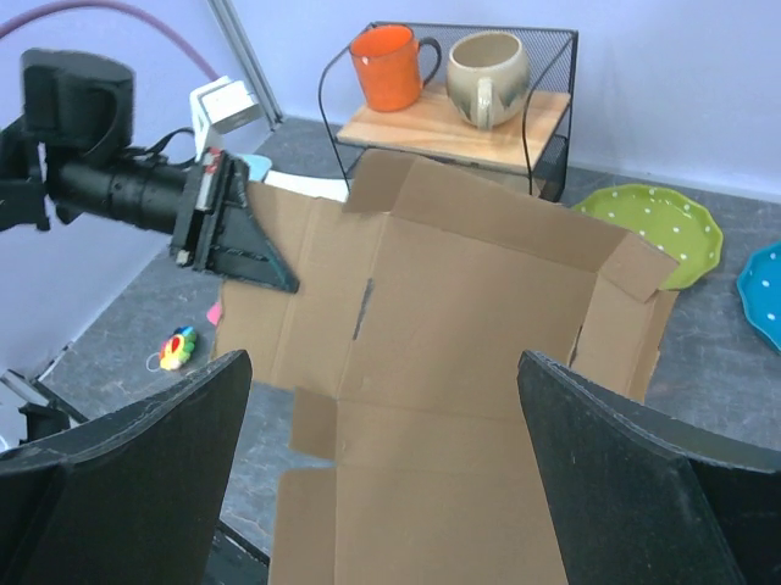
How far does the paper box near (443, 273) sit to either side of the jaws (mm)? right 51
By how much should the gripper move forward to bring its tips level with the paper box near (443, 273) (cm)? 20.1
